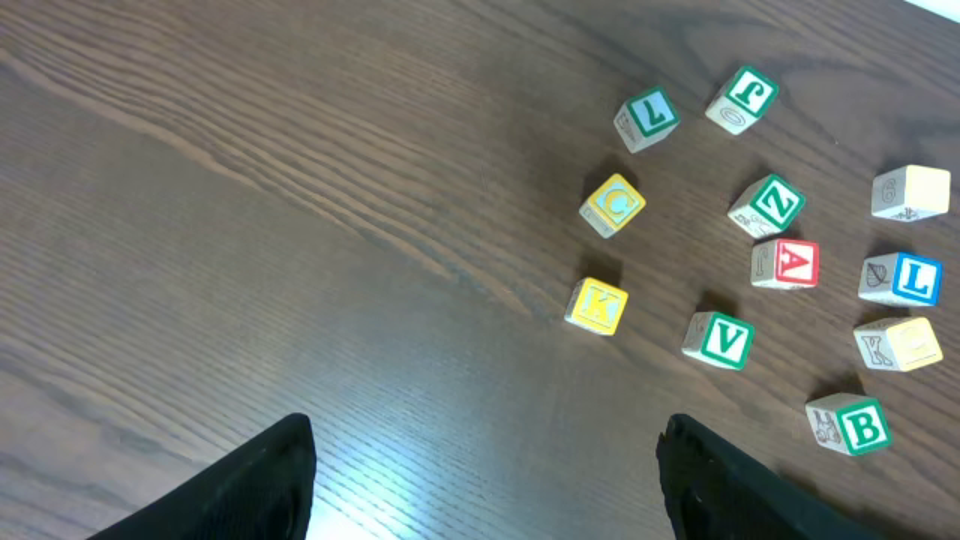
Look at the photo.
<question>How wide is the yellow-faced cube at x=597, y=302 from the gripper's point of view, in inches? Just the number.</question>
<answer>1.4</answer>
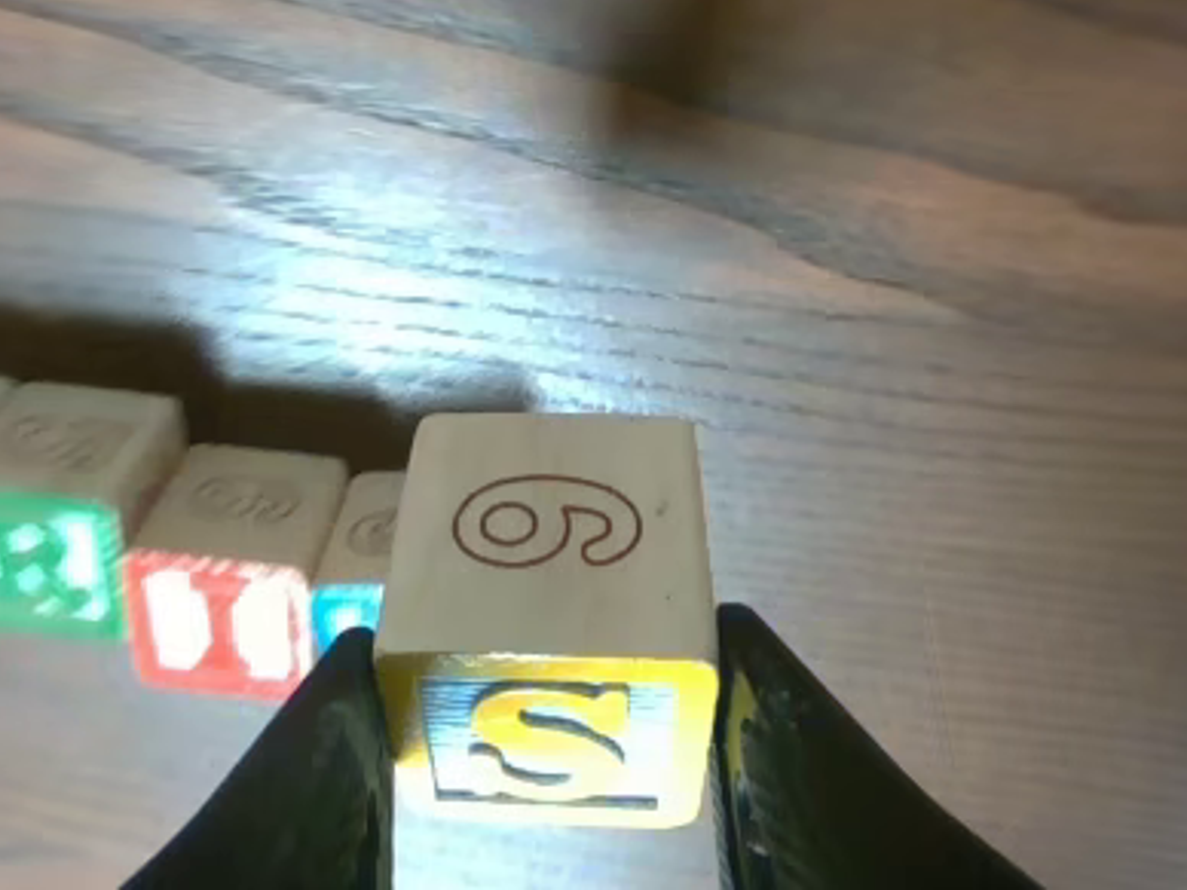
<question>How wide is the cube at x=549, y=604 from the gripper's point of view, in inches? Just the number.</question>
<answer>1.1</answer>
